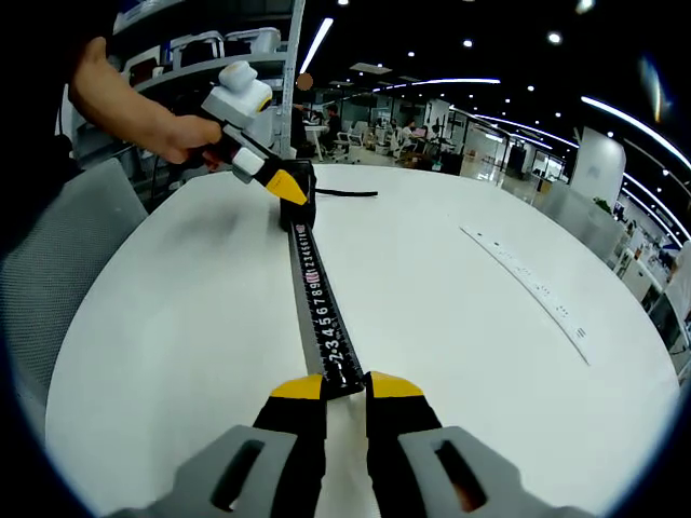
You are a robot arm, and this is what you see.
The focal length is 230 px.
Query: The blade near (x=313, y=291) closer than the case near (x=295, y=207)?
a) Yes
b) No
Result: a)
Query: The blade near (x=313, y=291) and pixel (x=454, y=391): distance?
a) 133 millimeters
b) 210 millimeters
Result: a)
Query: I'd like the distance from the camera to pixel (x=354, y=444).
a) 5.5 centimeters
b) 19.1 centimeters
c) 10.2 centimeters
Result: c)
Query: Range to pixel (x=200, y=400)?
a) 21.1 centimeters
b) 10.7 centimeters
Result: b)
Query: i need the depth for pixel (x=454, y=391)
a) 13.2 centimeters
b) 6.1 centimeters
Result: a)
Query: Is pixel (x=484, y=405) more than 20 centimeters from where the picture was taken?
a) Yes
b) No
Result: b)
